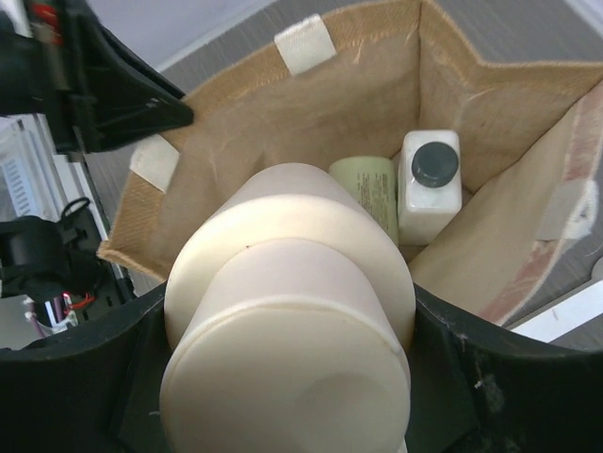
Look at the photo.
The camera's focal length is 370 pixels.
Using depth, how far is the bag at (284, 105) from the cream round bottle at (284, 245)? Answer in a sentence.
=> Between the bag at (284, 105) and the cream round bottle at (284, 245), the distance is 10.4 inches.
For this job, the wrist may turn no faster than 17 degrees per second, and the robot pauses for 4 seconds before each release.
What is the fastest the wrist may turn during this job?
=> The wrist may turn no faster than 17 degrees per second.
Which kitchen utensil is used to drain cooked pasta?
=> A colander
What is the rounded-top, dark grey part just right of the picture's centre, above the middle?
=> A cap on a white container
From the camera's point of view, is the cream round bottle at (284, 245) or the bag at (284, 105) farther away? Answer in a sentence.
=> Ranking the bag at (284, 105) and the cream round bottle at (284, 245) by depth, the farther comes out as the bag.
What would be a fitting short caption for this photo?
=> Gripper holding a cream object over an open bag
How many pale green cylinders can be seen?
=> One
